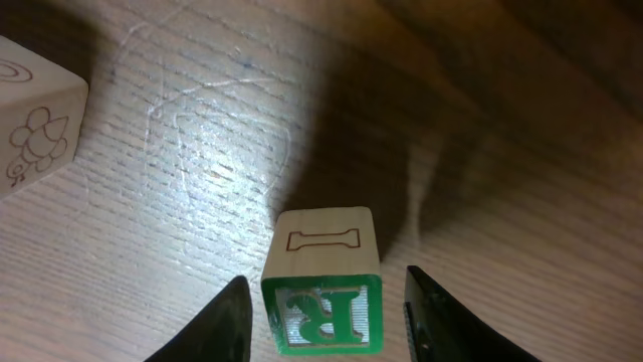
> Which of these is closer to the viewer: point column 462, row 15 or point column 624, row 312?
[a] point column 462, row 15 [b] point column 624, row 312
a
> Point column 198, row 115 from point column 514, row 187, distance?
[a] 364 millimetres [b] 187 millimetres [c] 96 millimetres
c
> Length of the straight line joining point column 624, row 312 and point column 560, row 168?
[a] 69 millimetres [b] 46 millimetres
a
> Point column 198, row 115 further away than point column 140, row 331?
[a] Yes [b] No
b
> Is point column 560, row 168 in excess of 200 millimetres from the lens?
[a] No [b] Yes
a
